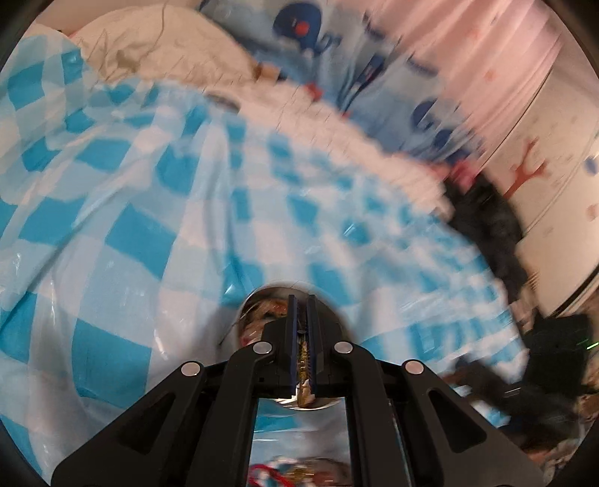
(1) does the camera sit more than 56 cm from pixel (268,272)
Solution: nope
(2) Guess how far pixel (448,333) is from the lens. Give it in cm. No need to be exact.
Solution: 30
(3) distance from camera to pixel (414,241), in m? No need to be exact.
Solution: 0.42
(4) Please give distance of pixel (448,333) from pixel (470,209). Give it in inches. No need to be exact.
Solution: 27
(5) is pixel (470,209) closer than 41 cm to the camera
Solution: nope
